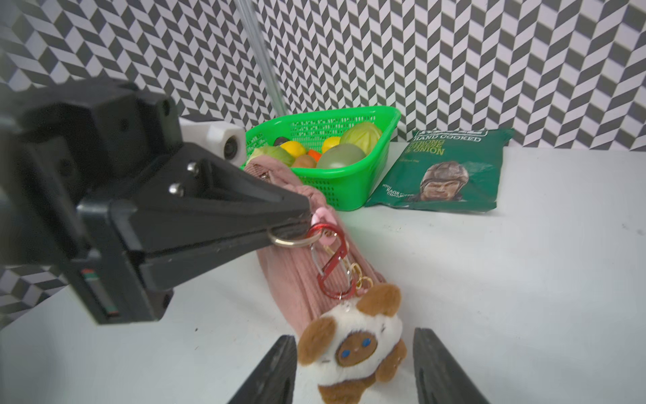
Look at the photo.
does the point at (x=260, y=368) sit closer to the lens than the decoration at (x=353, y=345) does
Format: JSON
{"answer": true}

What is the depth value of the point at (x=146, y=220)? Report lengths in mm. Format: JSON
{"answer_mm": 90}

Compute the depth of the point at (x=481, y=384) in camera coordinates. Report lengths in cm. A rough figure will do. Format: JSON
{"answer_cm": 19}

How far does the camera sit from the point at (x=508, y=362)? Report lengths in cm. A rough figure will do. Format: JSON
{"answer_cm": 19}

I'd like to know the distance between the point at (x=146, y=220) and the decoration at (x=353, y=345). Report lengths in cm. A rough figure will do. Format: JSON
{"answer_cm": 12}

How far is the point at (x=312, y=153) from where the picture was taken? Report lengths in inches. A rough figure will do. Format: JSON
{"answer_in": 21}

